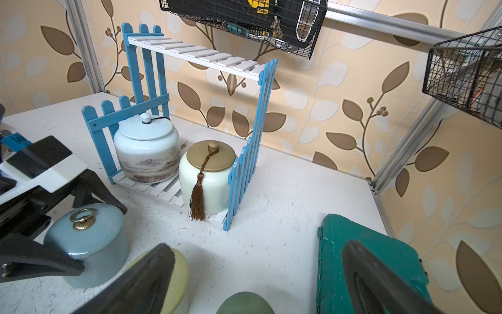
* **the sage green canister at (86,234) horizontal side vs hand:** left
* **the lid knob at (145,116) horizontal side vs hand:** left
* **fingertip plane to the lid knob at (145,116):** 29.7 centimeters
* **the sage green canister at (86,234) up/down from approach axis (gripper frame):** down by 11.0 centimeters
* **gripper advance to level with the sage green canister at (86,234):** 10.3 centimeters
